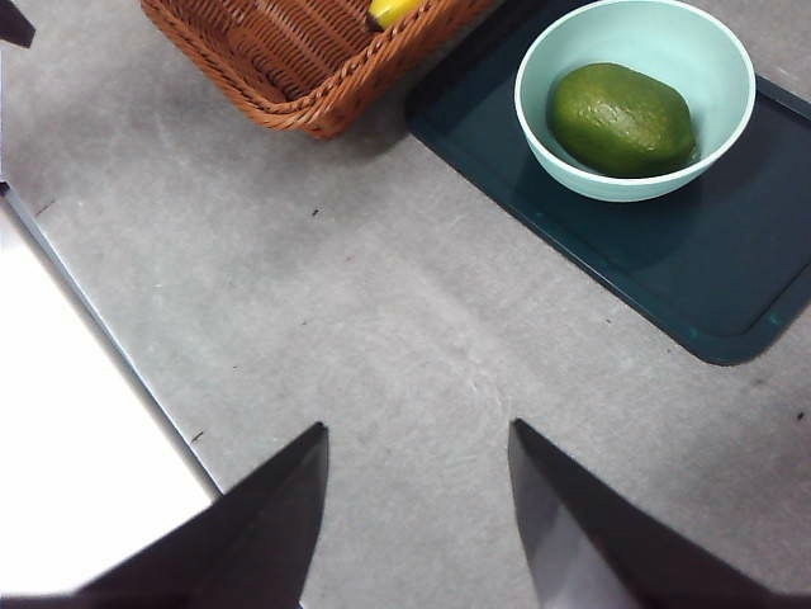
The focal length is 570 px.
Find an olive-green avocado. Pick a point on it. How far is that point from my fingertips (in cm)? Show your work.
Where the fingertips would meet: at (420, 440), depth: about 12.3 cm
Olive-green avocado: at (620, 118), depth: about 30.5 cm
Forward = object depth - fingertip depth = 30.5 - 12.3 = 18.2 cm
Right of the fingertips: about 10.8 cm
Down from the fingertips: about -12.8 cm
Straight-line distance = sqrt(forward^2 + right^2 + down^2) = sqrt(18.2^2 + 10.8^2 + (-12.8)^2) = 24.7 cm
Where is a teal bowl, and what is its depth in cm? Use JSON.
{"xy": [721, 75], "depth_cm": 31.0}
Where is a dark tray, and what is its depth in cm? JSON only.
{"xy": [711, 286], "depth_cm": 31.4}
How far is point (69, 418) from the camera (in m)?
0.36
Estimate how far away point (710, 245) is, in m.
0.32
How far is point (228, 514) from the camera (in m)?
0.08
